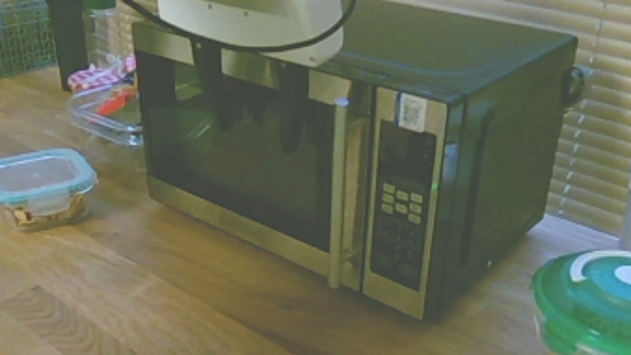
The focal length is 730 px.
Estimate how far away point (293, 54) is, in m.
0.601
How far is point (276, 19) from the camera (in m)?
0.593
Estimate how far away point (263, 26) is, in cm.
60.8
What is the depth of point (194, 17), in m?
0.661
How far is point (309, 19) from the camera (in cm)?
56.5
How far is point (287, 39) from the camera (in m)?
0.596
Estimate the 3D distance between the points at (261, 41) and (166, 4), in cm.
12.1
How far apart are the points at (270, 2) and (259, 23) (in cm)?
2.2
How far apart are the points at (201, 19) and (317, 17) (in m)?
0.136
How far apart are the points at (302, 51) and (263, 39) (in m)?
0.043
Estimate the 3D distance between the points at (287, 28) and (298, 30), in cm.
1.2
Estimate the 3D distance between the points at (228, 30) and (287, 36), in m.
0.071
